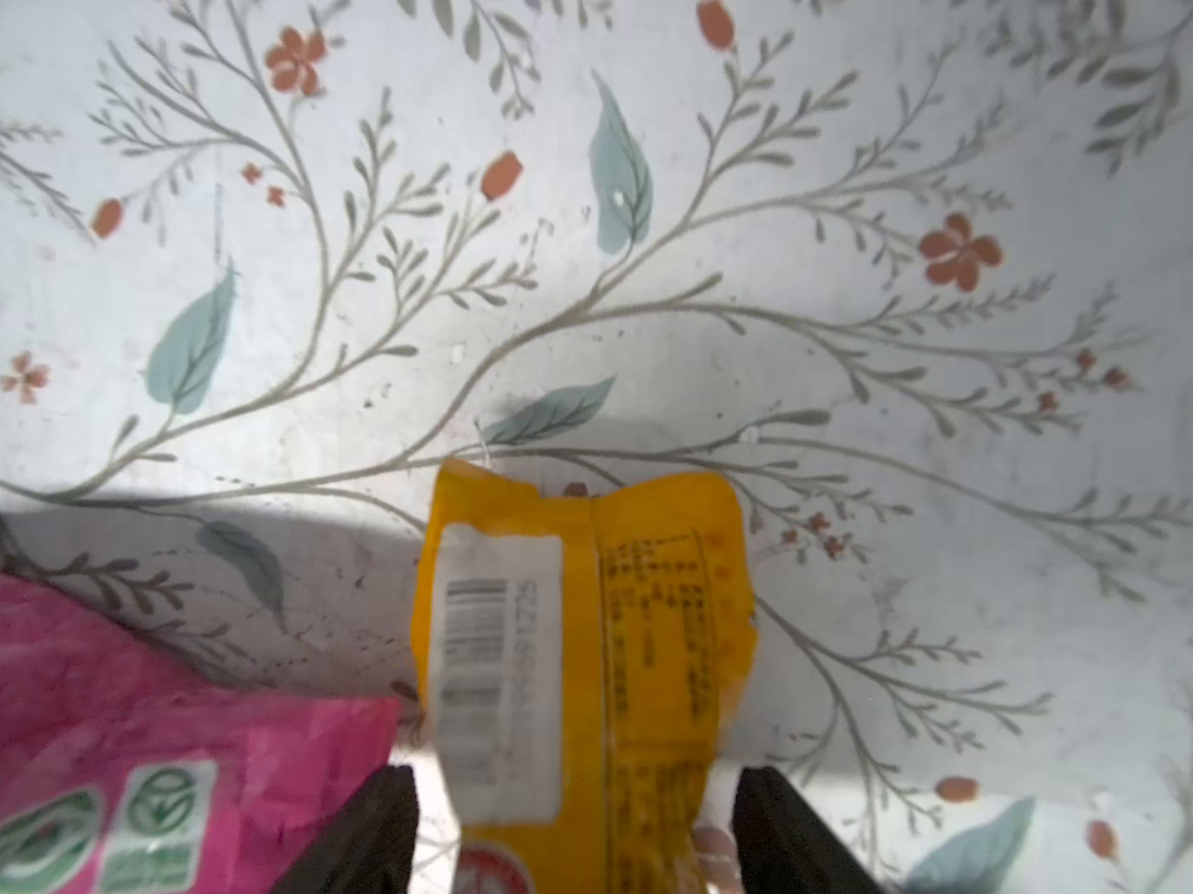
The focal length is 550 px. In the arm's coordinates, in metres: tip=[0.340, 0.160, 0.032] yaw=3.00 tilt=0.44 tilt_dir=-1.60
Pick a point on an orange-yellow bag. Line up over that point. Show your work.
Orange-yellow bag: pixel (597, 888)
Where the gripper would land: (585, 796)
Gap right in the image ≈ 0.002 m
Gap up in the image ≈ -0.001 m
Image right, in the arm's axes = (cos(yaw), sin(yaw)) = (cos(3.00), sin(3.00)) = (-0.990, 0.141)
Image up, in the arm's axes = (-sin(yaw), cos(yaw)) = (-0.141, -0.990)
Move = gap right × image right + gap up × image up = 0.002 × (-0.990, 0.141) + (-0.001) × (-0.141, -0.990) = (-0.002, 0.001) m
Goal = tip + move = (0.340, 0.160) + (-0.002, 0.001) = (0.338, 0.161) m
Length of the move = √((-0.002)² + 0.001²) = 0.002 m
Lined up before moving (within 0.02 m)? 0.002 < 0.02, so yes
